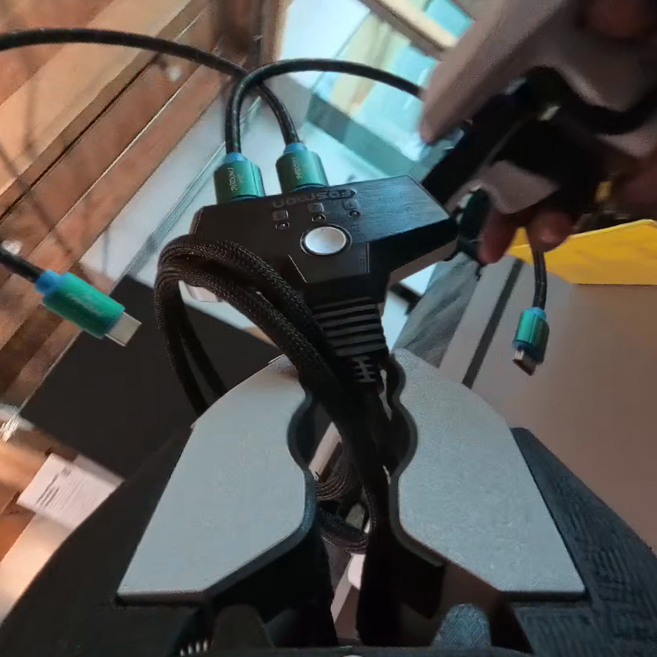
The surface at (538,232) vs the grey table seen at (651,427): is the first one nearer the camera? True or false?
true

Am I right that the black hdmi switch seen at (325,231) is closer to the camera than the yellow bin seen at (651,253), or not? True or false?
true

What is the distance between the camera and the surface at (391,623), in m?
0.104 m

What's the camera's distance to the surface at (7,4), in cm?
298.1 cm

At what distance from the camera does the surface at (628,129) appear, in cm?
15.2 cm

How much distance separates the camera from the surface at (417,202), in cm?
16.6 cm

